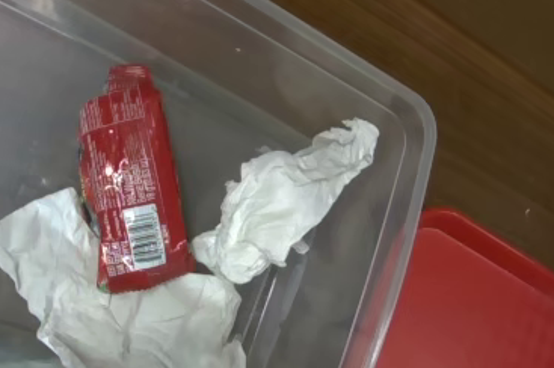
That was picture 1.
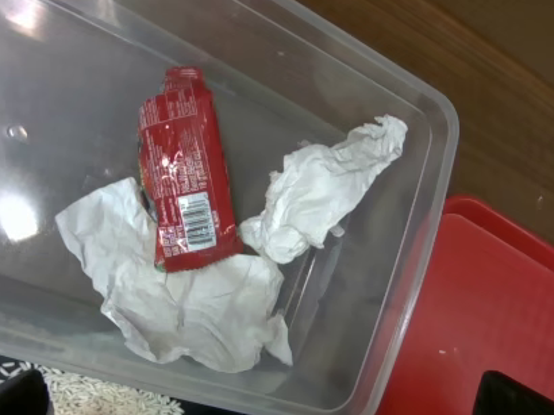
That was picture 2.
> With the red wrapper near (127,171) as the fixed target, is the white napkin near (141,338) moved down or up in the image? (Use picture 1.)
Up
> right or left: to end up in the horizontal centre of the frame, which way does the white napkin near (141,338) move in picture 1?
Right
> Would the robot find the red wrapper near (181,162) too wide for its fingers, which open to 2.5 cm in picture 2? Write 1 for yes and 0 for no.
1
